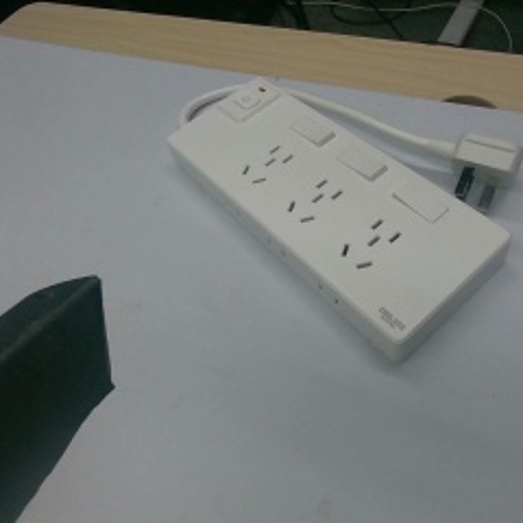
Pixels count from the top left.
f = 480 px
Tallying items from right to left across the image, does the plug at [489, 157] get tallied before the white power strip?
Options: no | yes

yes

Between the white power strip and the plug, which has the larger pixel column number, counting from the image's left edge: the plug or the white power strip?
Options: the white power strip | the plug

the plug

